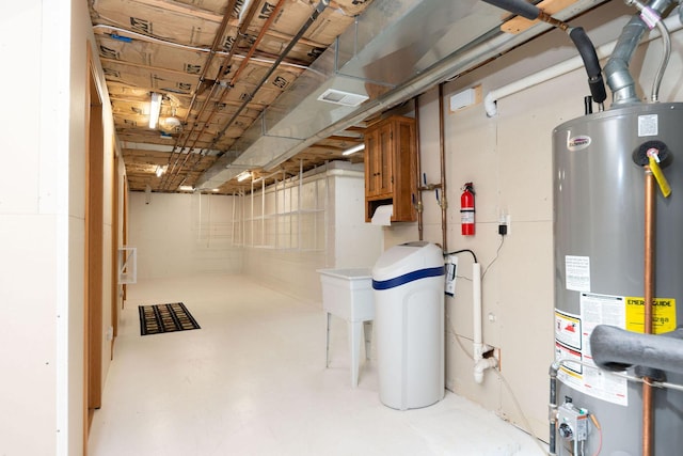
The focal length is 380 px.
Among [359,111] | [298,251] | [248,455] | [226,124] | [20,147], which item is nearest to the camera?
[20,147]

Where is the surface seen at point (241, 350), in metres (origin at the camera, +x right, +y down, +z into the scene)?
(-1.05, 1.29, 3.97)

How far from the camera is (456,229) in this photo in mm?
2846

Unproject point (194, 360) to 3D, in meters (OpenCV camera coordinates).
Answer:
(-1.43, 1.29, 3.69)

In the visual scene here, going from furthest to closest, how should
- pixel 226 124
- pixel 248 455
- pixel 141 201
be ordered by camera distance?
pixel 141 201 > pixel 226 124 > pixel 248 455

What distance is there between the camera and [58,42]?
1.52m

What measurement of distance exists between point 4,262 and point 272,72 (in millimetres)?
2126

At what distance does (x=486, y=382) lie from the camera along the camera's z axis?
2617 millimetres

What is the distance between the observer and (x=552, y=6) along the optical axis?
1635 millimetres

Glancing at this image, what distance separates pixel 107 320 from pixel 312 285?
3884 millimetres

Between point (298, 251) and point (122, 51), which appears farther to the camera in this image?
point (298, 251)

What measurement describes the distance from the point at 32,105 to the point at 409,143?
2483 millimetres

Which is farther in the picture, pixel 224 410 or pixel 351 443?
pixel 224 410

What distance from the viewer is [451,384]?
9.57ft

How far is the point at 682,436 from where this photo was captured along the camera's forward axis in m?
1.22

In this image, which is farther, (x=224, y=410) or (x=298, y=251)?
(x=298, y=251)

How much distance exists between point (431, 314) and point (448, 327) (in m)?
0.36

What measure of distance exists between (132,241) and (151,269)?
89cm

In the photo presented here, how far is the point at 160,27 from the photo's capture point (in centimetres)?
239

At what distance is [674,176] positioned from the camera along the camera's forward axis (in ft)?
4.01

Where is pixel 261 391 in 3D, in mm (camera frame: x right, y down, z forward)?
(-618, 1270, 2947)

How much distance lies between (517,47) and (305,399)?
110 inches

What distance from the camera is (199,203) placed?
1093 cm
